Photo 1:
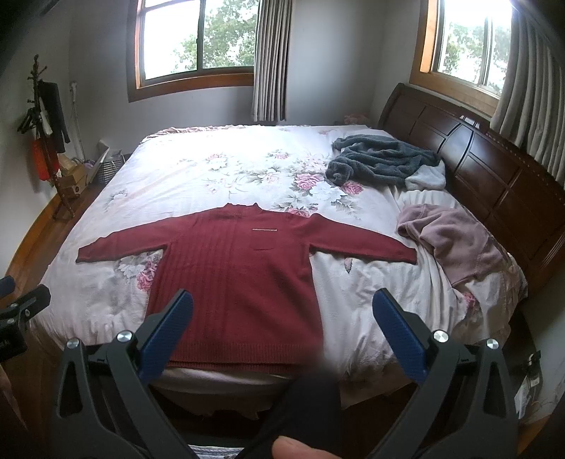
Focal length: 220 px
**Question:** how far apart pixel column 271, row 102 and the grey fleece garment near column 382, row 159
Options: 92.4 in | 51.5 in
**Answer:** 51.5 in

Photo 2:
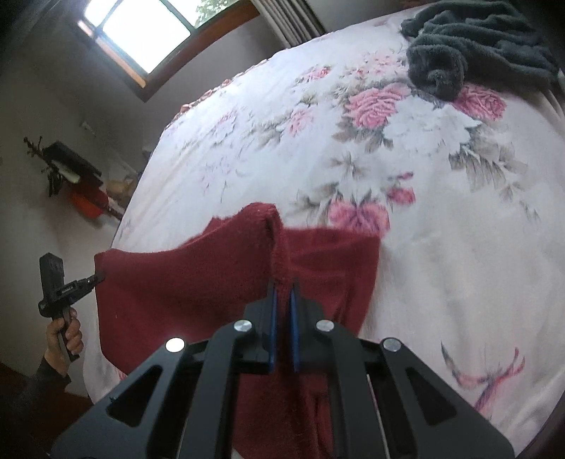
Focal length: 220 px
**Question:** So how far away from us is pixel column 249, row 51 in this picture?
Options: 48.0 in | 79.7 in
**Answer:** 48.0 in

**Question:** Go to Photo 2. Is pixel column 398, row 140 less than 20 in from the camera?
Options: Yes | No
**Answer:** Yes

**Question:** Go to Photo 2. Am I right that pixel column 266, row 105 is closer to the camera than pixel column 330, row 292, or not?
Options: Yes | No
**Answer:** No

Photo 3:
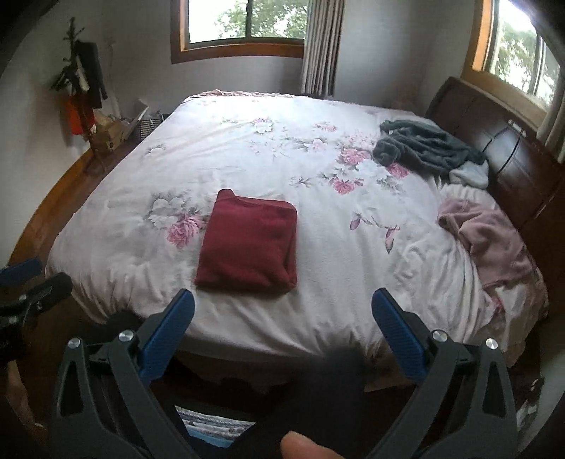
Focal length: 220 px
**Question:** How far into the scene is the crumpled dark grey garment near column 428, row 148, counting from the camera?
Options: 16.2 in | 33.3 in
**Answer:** 33.3 in

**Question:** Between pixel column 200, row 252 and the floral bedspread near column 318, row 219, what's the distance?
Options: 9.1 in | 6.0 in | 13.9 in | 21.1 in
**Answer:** 13.9 in

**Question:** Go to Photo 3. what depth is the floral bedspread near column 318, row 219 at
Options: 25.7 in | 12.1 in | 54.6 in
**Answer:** 25.7 in

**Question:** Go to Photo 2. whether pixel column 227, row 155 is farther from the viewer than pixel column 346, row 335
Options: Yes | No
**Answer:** Yes

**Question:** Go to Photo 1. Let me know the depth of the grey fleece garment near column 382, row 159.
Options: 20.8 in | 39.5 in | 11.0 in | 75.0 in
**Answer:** 39.5 in

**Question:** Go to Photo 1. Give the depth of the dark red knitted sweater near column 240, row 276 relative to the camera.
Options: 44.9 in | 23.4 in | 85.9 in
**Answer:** 23.4 in

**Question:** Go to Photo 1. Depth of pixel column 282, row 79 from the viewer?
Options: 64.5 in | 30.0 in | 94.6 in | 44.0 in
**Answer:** 64.5 in

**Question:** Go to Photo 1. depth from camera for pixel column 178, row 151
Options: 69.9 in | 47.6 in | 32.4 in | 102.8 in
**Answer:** 47.6 in

